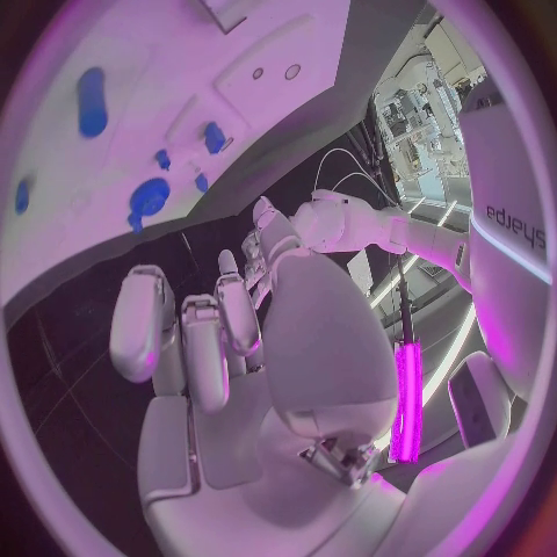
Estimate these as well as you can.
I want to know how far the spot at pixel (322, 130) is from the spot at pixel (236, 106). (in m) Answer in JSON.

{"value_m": 0.360}

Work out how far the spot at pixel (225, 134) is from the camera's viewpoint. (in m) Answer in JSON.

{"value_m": 0.176}

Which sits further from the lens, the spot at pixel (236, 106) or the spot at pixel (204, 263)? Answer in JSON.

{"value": "spot at pixel (204, 263)"}

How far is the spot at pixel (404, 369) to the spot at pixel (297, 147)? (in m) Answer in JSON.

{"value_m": 0.771}

